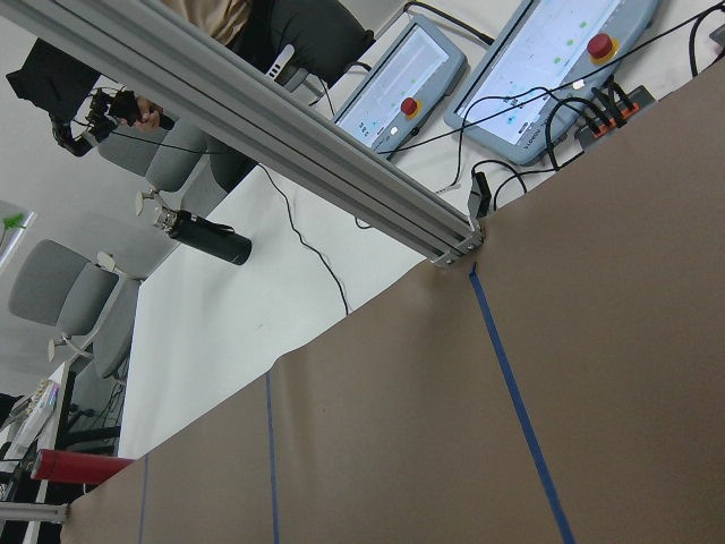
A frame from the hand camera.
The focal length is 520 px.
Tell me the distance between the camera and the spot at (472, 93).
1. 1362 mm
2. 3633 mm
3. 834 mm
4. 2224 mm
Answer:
3
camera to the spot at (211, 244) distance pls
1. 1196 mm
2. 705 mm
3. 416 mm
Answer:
1
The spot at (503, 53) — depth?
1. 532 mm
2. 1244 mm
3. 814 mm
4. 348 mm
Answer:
3
